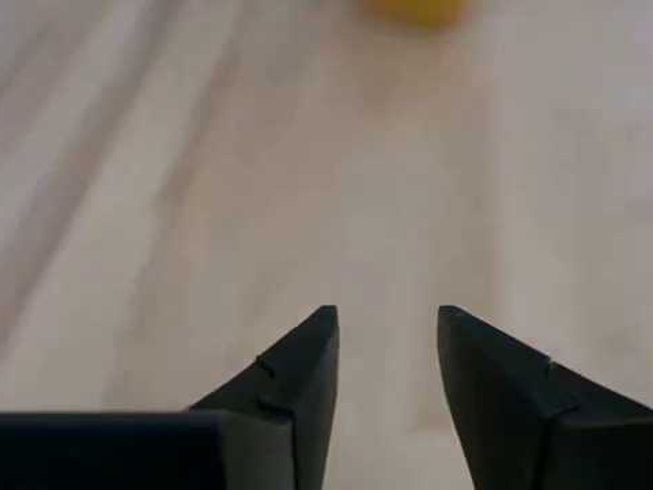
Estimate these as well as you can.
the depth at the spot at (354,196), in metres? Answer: 0.264 m.
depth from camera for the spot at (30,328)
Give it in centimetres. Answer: 20.6 cm.
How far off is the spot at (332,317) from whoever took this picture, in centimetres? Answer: 9.6 cm.
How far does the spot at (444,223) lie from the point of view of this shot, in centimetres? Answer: 26.5 cm.
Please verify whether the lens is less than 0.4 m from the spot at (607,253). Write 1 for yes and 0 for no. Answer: 1
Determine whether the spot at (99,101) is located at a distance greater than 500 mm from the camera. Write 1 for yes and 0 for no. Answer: 0
